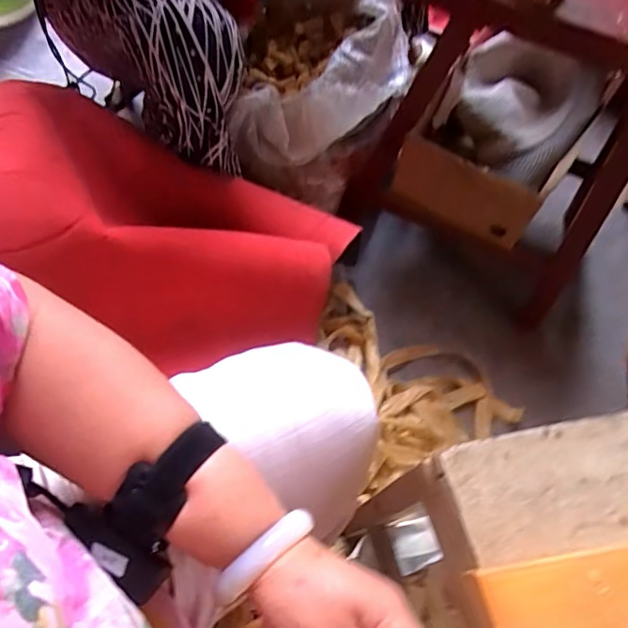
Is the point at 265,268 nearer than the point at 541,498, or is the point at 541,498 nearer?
the point at 541,498

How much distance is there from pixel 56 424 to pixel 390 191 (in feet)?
2.357

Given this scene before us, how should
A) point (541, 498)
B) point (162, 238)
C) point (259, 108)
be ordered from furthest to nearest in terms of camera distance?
point (259, 108) > point (162, 238) > point (541, 498)

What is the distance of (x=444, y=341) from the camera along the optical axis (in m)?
0.963

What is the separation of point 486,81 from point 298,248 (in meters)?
0.423

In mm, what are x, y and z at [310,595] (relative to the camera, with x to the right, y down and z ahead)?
(-4, 147, 270)

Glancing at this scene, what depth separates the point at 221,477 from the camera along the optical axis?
0.972 ft

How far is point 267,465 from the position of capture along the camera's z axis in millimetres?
367

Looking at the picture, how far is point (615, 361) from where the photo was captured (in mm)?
966

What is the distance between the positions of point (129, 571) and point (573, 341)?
0.795m

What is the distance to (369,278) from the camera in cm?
97.7

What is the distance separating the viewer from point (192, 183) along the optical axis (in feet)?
2.512

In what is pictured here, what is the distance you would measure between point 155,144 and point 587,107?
606 millimetres

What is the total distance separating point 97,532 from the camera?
305 millimetres

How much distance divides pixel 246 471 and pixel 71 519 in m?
0.114

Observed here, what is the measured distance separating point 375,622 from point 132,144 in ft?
2.202

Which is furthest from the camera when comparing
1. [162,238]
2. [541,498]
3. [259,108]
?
[259,108]

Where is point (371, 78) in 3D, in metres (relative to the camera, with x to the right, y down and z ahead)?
(0.072, -0.335, 0.855)

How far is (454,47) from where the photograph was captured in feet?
2.538

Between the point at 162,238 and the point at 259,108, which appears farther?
the point at 259,108

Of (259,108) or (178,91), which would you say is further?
(259,108)

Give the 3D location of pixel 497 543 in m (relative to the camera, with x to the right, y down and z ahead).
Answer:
(0.118, 0.154, 0.364)

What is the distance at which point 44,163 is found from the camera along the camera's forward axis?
0.616 meters
